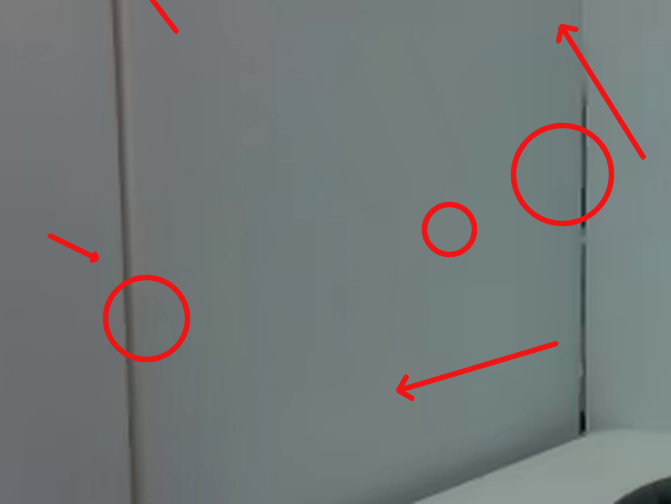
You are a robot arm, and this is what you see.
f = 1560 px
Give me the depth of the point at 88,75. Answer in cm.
61.1 cm
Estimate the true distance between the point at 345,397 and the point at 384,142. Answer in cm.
12.7 cm
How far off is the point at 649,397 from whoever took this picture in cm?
95.1 cm
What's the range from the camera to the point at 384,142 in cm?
77.4 cm
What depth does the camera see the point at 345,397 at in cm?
76.1 cm
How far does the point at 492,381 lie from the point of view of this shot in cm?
87.4 cm
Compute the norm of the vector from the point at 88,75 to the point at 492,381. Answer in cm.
34.9 cm
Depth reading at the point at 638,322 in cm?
94.7 cm
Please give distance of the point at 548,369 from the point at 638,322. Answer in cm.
6.7 cm
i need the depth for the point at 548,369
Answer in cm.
92.6 cm
